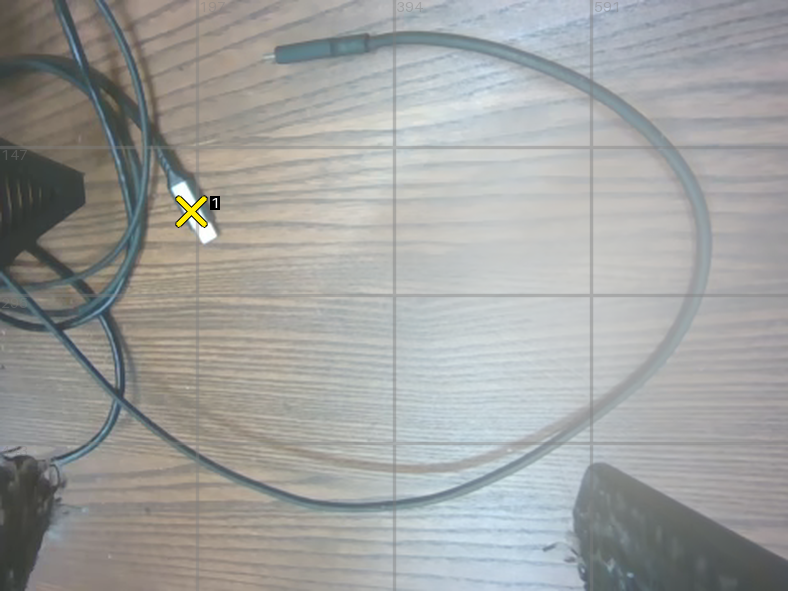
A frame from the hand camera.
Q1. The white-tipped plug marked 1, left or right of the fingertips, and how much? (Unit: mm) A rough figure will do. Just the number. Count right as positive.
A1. -58

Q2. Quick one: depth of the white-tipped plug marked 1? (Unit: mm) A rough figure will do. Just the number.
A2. 236

